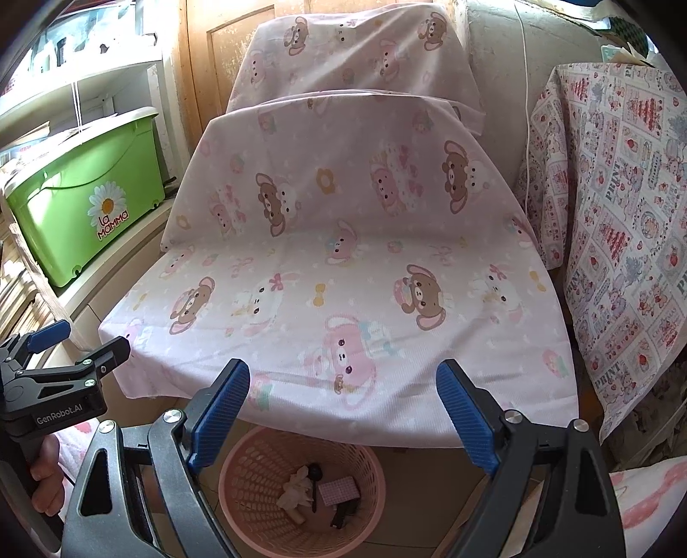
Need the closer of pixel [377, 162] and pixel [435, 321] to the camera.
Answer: pixel [435, 321]
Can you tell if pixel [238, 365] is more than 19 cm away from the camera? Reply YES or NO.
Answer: NO
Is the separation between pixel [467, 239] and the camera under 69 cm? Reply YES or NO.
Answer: YES
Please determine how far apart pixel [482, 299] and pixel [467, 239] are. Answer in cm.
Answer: 11.8 cm
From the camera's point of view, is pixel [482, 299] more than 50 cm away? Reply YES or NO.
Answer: NO
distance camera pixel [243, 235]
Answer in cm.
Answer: 39.4 cm
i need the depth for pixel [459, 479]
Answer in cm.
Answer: 42.0 cm
